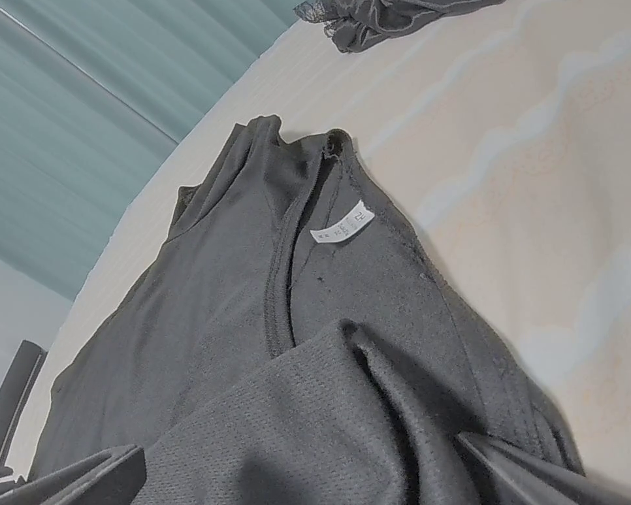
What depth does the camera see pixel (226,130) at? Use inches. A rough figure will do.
About 24 in
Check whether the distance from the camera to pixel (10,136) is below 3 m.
Yes
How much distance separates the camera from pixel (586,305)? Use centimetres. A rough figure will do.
About 7 cm
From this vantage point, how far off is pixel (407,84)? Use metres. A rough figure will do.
About 0.21 m
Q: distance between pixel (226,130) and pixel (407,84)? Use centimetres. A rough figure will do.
About 47 cm
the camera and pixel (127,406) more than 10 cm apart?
Yes
